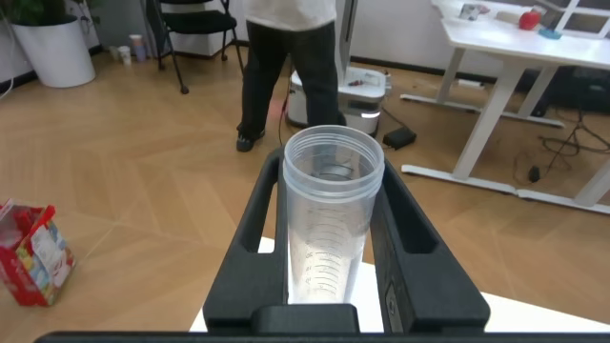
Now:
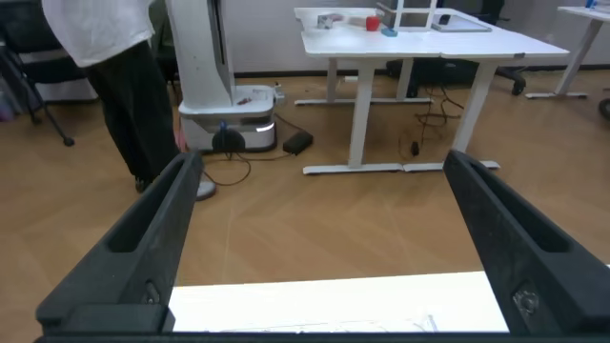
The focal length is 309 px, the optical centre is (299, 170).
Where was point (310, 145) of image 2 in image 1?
[411, 143]
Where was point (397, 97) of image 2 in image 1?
[520, 113]
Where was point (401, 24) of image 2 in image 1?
[567, 26]
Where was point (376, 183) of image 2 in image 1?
[481, 201]
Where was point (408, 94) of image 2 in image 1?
[533, 112]
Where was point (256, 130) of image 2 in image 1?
[361, 115]
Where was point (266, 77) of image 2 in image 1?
[373, 65]
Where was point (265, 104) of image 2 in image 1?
[377, 90]
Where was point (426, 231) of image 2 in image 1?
[537, 269]
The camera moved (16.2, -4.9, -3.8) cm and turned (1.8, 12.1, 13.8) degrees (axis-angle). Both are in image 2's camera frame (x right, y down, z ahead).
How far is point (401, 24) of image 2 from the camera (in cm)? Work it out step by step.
Match in image 1: (567, 26)
Lens distortion: small
With the camera's turn undone = (567, 26) rotated by (-1.8, -12.1, -13.8) degrees = (434, 11)
Parallax in x = 434 - 401 = 33 px
Pixels from centre = 434 - 299 = 135 px
Depth = (focal length * move right - pixels from centre * move ahead) / parallax = (309 * 16.2 - 135 * (-3.8)) / 33 = (5005.8 - (-513)) / 33 = 5518.8 / 33 = 167.2 cm
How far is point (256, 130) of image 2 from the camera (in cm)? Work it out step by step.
Match in image 1: (361, 115)
Lens distortion: small
With the camera's turn undone = (361, 115) rotated by (-1.8, -12.1, -13.8) degrees = (282, 120)
Parallax in x = 282 - 256 = 26 px
Pixels from centre = 282 - 299 = -17 px
Depth = (focal length * move right - pixels from centre * move ahead) / parallax = (309 * 16.2 - (-17) * (-3.8)) / 26 = (5005.8 - 64.6) / 26 = 4941.2 / 26 = 190.0 cm
